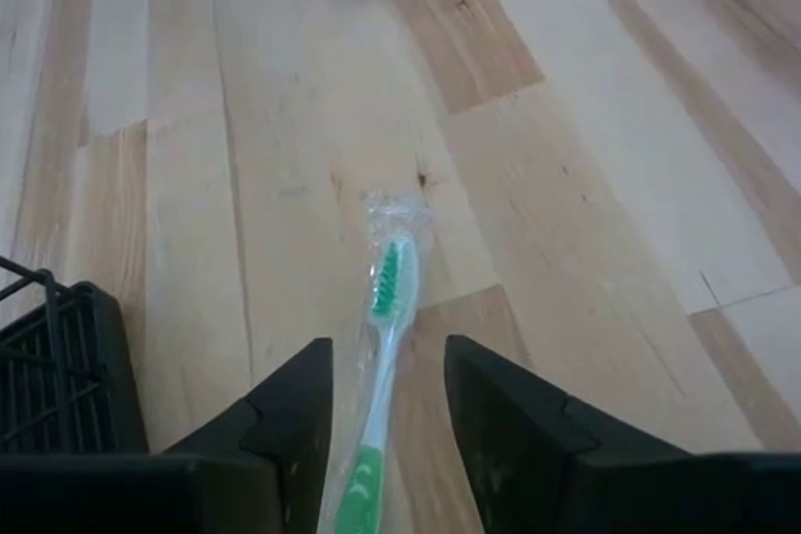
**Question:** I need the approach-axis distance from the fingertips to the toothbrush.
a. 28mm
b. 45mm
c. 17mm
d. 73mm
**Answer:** a

